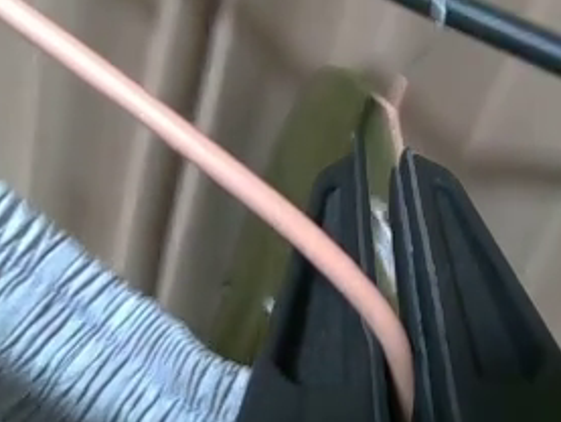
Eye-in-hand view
camera depth of the point at (x=464, y=61): 55.4 centimeters
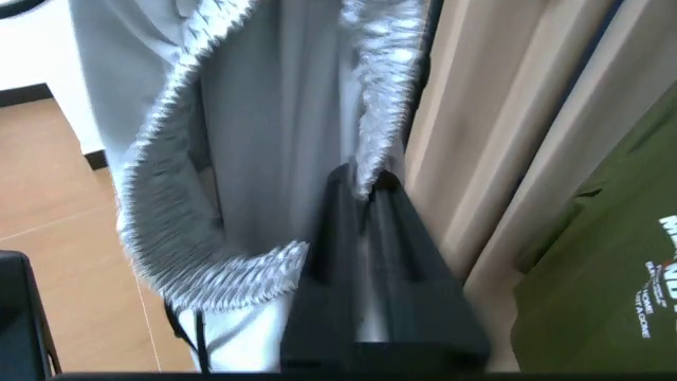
camera depth of the point at (x=125, y=293): 114.8 centimeters
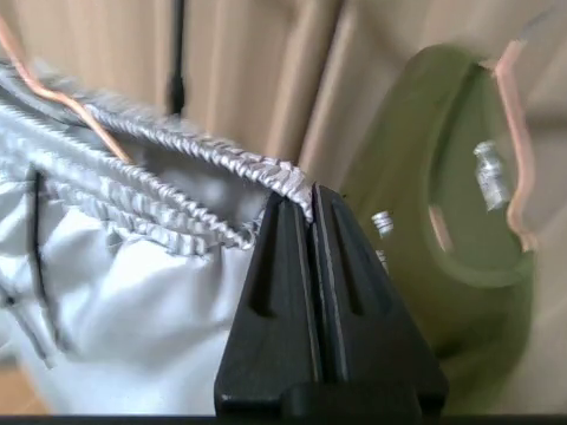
camera depth of the point at (x=474, y=151): 34.3 centimeters
